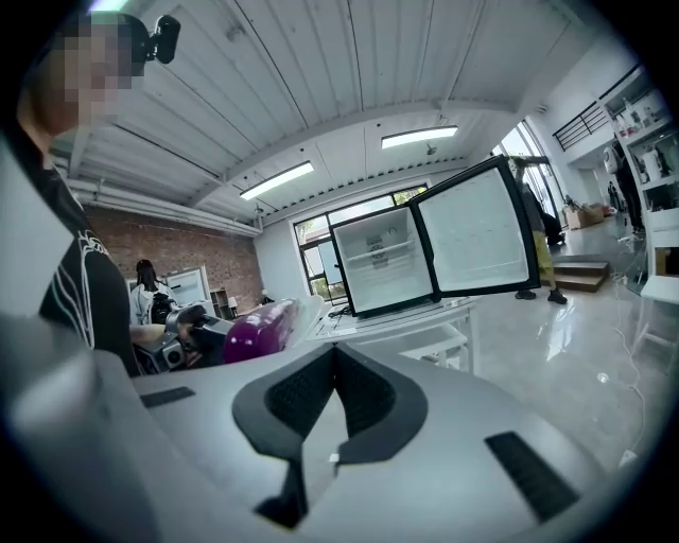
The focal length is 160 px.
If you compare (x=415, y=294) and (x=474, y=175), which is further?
(x=415, y=294)

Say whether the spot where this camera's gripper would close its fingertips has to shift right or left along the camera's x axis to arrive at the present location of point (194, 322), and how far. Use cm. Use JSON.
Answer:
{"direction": "left", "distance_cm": 22.7}

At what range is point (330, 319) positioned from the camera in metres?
0.91

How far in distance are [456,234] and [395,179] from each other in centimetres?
351.6

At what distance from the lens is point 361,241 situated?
956mm

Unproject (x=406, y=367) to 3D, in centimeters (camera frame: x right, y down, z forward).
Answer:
(3.5, 5.1, 7.1)

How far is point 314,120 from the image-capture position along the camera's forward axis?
1568 millimetres

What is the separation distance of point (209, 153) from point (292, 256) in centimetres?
270.1

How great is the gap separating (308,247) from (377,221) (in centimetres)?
324.8

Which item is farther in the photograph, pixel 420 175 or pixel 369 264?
pixel 420 175

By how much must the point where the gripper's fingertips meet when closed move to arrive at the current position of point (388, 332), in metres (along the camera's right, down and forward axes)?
(0.214, 0.212, 0.518)

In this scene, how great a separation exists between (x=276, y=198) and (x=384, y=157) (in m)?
2.42

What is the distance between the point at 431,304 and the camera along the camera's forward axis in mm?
679

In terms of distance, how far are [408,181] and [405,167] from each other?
1.192 feet

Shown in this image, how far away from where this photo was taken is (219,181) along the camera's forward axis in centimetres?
181.7

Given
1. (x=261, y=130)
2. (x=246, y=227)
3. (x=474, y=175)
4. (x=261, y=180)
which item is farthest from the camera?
(x=246, y=227)

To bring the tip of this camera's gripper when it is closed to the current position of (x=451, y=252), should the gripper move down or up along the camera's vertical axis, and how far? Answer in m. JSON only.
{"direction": "up", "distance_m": 0.117}

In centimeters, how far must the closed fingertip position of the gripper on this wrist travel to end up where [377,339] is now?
61.5

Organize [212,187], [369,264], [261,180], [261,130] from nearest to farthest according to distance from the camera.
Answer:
1. [369,264]
2. [261,130]
3. [212,187]
4. [261,180]

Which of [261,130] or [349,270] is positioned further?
[261,130]

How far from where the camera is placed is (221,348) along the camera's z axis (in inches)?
7.23

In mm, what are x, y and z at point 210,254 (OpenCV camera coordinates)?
(-2484, -287, 2618)

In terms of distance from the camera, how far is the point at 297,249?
150.91 inches

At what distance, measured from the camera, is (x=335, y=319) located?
88.7cm

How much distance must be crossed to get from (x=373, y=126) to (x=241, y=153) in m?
1.91

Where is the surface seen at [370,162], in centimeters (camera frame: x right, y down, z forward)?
(63.4, -210.8, 281.7)

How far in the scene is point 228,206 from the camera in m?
2.79
